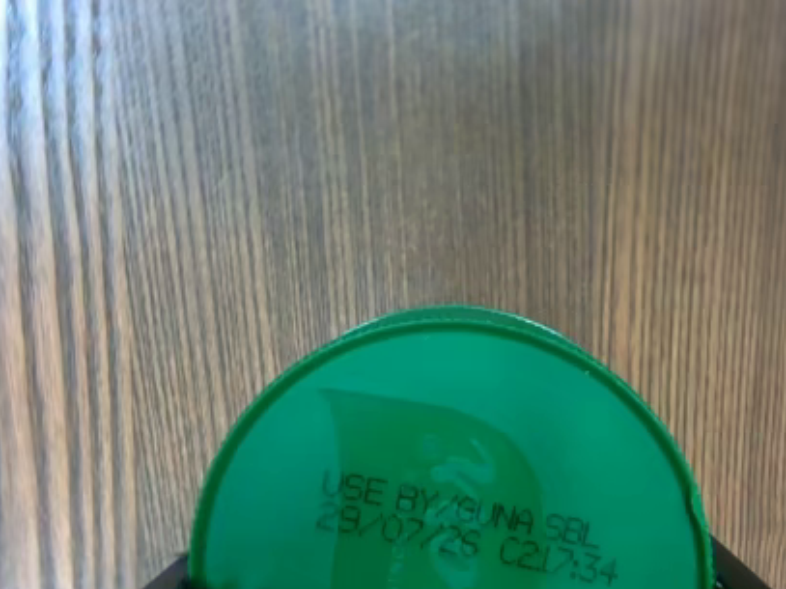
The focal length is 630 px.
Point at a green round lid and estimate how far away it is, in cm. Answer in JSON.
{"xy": [450, 541], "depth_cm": 7.6}
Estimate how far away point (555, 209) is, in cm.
16.6
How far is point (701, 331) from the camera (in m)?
0.178
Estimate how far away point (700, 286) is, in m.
0.176
